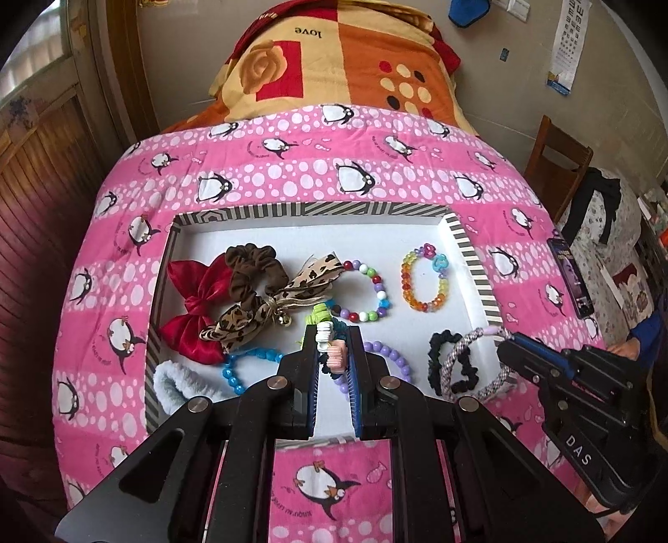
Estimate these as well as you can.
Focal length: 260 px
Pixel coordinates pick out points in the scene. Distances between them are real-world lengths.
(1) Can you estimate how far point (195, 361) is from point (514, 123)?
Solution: about 111.7 centimetres
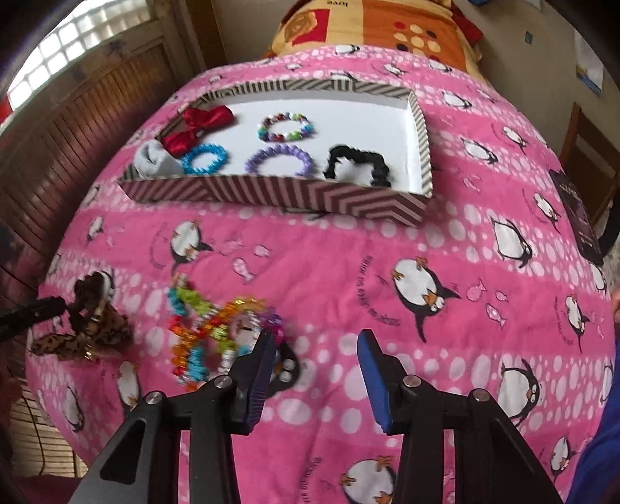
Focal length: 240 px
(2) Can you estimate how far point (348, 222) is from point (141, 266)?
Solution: about 19.0 centimetres
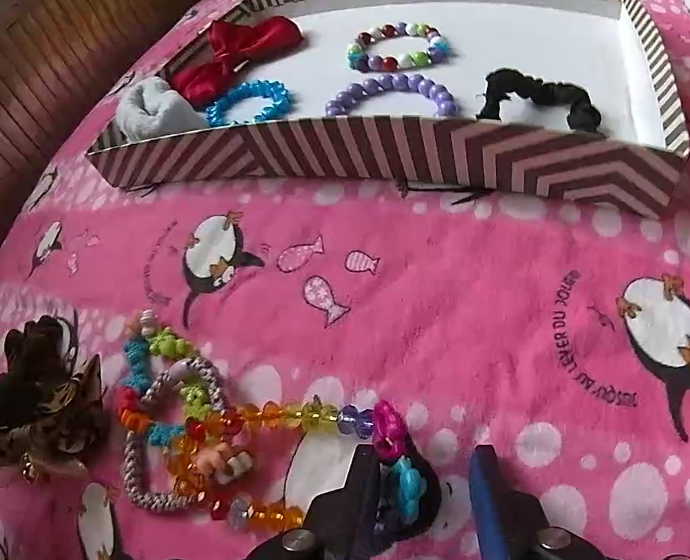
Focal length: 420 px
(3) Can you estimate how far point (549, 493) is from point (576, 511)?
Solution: about 1.0 centimetres
